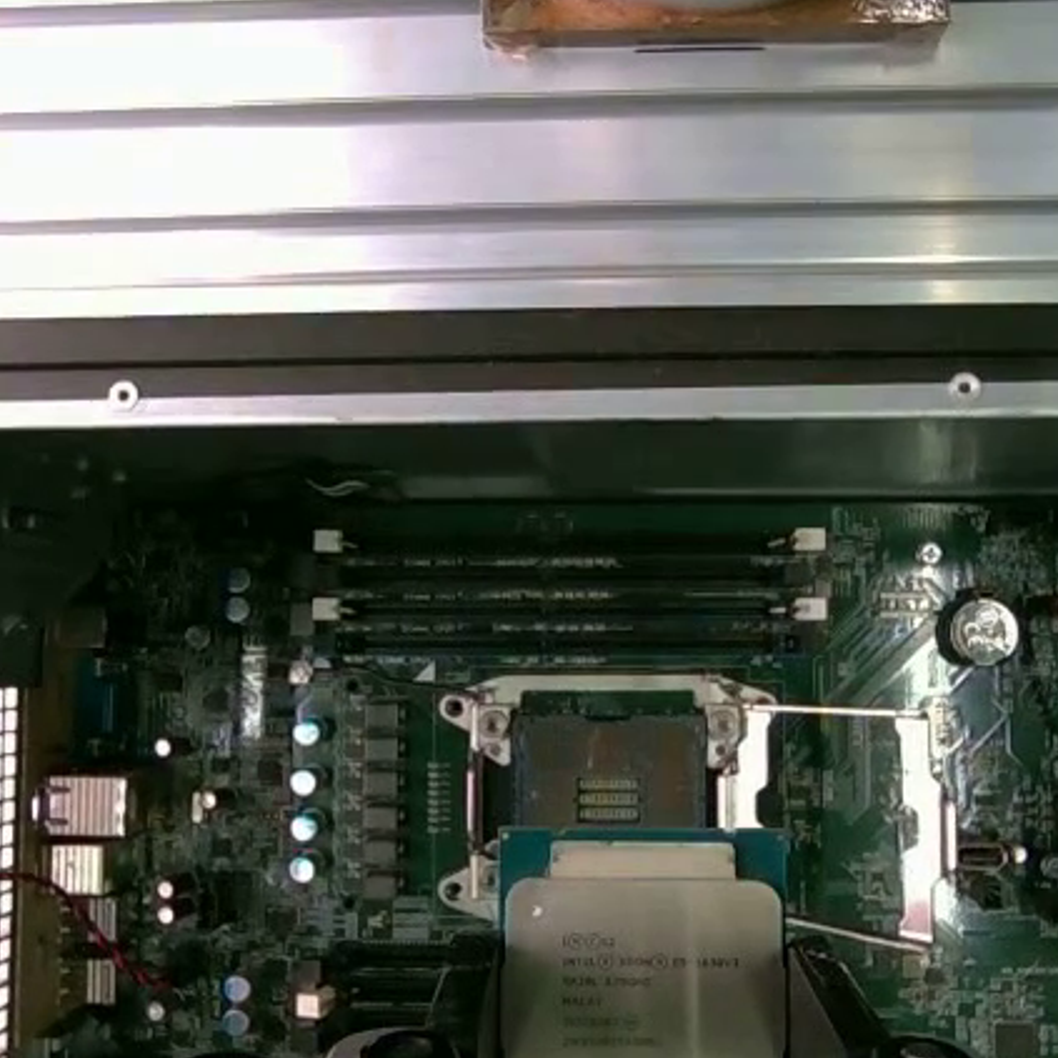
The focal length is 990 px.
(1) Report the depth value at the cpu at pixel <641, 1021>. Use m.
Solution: 0.145m
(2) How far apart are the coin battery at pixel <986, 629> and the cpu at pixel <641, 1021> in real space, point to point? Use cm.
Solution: 19.6cm
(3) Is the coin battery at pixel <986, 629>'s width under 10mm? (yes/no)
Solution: no
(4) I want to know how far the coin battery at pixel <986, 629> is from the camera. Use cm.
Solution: 29.6cm
